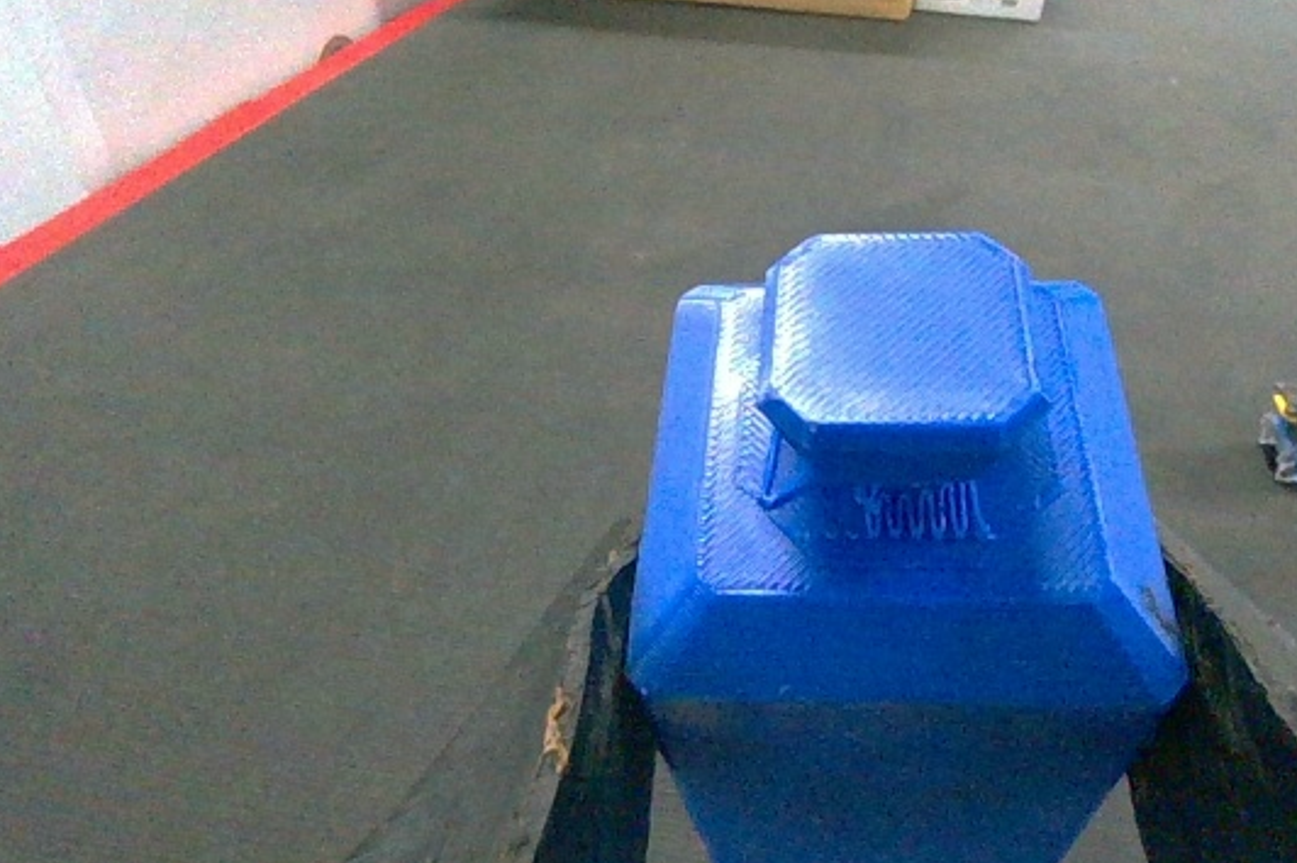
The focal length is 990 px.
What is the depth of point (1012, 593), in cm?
7.3
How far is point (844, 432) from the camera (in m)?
0.070
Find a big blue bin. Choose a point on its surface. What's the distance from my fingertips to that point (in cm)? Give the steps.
Where the fingertips would meet: pixel (873, 558), depth ≈ 10.0 cm
Big blue bin: pixel (908, 657), depth ≈ 7.4 cm
Forward = object depth - fingertip depth = 7.4 - 10.0 = -2.6 cm
Right of the fingertips ≈ 0.0 cm
Down from the fingertips ≈ 0.2 cm
Straight-line distance = √(forward² + right² + down²) = √((-2.6)² + 0.0² + 0.2²) = 2.6 cm
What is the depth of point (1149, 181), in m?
0.756
